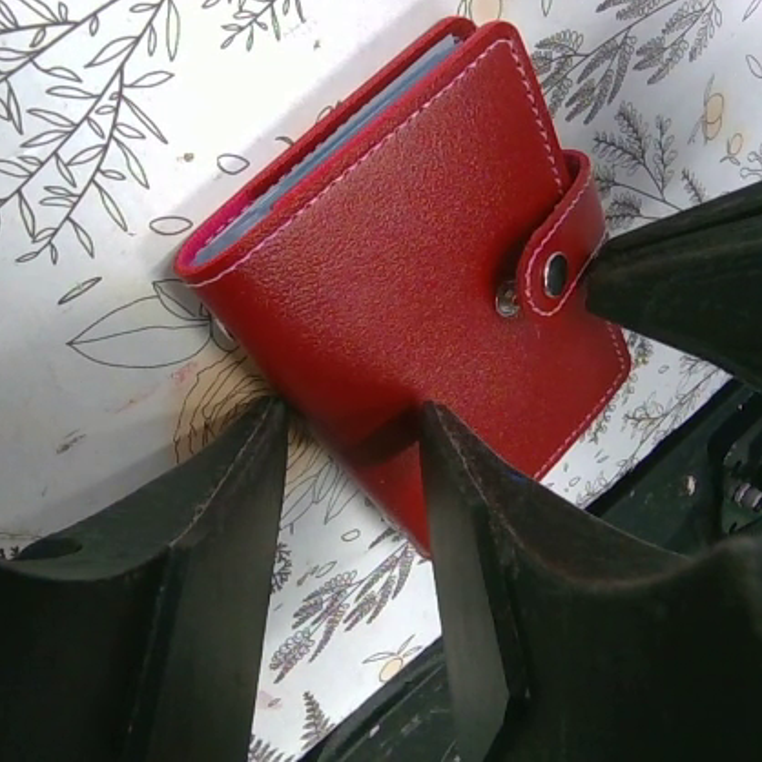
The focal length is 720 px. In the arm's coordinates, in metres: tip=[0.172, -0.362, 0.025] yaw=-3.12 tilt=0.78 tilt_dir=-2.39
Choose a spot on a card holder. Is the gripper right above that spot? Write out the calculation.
Card holder: at (398, 265)
Where the gripper would land: (349, 417)
Offset right in the picture ≈ 0.006 m
Offset up in the picture ≈ 0.034 m
Picture right, in the arm's axes = (cos(yaw), sin(yaw)) = (cos(-3.12), sin(-3.12)) = (-1.000, -0.022)
Picture up, in the arm's axes = (-sin(yaw), cos(yaw)) = (0.022, -1.000)
Move = offset right * picture right + offset up * picture up = 0.006 * (-1.000, -0.022) + 0.034 * (0.022, -1.000) = (-0.005, -0.034) m
New position = tip + move = (0.172, -0.362) + (-0.005, -0.034) = (0.167, -0.396) m
Distance to move = sqrt((-0.005)^2 + (-0.034)^2) = 0.034 m
Lined up (within 0.02 m)? 0.034 >= 0.02, so no
